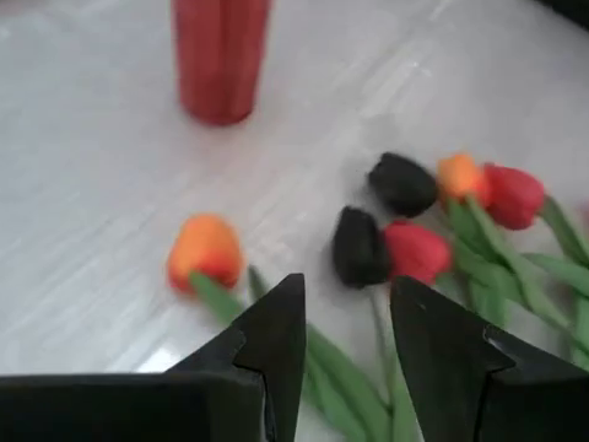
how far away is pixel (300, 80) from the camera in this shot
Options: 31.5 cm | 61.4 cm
31.5 cm
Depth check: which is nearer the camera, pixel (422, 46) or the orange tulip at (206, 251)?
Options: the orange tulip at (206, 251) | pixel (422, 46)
the orange tulip at (206, 251)
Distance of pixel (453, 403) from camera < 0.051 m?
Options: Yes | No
No
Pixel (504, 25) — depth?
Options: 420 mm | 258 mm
420 mm
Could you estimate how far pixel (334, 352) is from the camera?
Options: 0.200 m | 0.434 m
0.200 m
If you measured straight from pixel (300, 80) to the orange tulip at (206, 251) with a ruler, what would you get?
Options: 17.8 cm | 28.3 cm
17.8 cm
